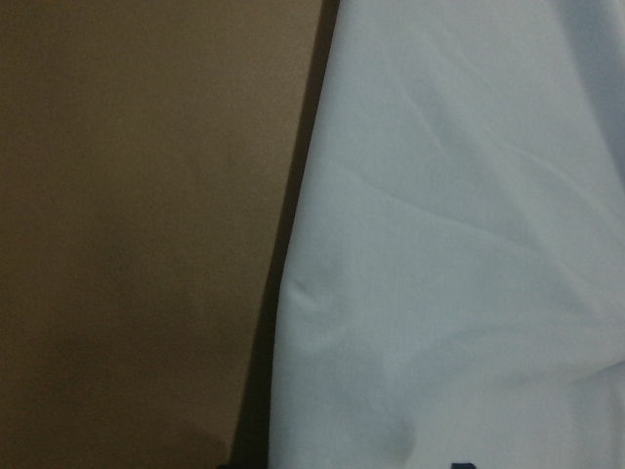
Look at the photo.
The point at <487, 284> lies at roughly 0.22m from the camera.
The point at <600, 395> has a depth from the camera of 0.27m.
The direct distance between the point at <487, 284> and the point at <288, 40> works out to 0.15m.
